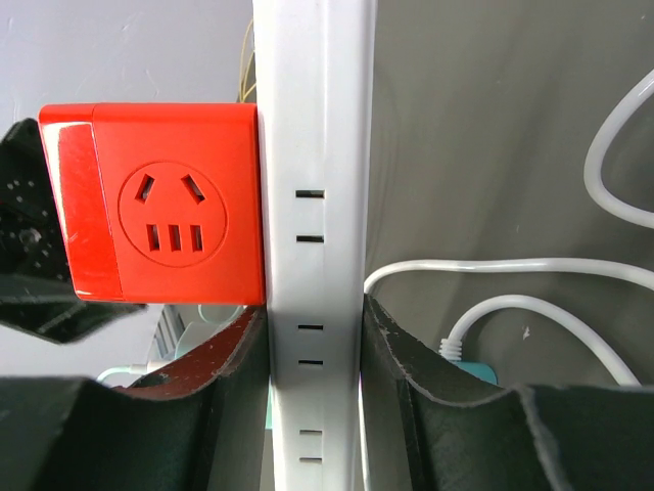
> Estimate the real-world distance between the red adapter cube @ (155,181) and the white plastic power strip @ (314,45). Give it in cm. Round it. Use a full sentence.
The actual distance between the red adapter cube @ (155,181) and the white plastic power strip @ (314,45) is close to 6 cm.
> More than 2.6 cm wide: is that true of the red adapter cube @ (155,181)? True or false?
true
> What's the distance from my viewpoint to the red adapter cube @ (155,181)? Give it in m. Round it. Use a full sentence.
The red adapter cube @ (155,181) is at a depth of 0.11 m.
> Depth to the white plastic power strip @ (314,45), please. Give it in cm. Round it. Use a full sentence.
In this image, the depth of the white plastic power strip @ (314,45) is roughly 10 cm.
